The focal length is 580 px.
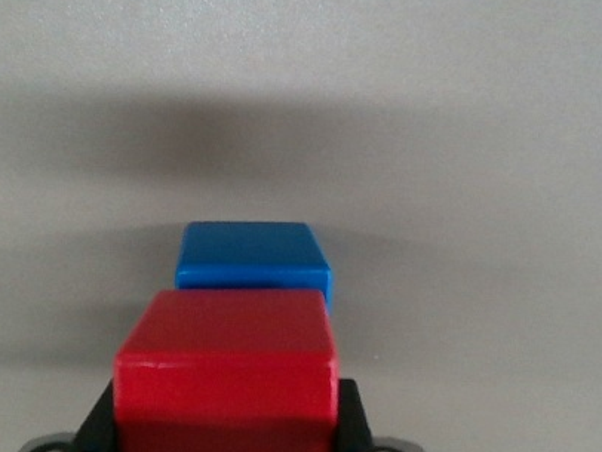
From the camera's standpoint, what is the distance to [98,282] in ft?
0.73

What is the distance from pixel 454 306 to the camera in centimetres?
24.6

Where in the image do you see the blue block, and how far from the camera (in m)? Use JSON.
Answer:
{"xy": [251, 257], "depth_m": 0.189}

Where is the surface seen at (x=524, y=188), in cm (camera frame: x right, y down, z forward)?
(9.0, -1.5, 23.4)

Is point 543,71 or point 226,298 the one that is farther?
point 543,71

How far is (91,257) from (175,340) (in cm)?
9.7

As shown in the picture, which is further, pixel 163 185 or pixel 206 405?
pixel 163 185

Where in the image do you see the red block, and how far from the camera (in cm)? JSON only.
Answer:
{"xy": [227, 412], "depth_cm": 13.1}

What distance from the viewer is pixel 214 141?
0.697 ft

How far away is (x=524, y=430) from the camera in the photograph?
0.27 meters

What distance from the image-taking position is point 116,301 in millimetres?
226

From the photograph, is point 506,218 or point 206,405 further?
point 506,218

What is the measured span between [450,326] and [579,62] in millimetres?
117

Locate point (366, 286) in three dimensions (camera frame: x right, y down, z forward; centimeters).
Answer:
(2.7, 2.5, 23.8)

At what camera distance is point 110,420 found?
13.4cm

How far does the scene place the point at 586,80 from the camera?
22.5cm

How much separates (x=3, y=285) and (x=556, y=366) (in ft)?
0.77

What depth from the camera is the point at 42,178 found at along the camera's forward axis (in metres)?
0.21

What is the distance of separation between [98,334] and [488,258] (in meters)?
0.16
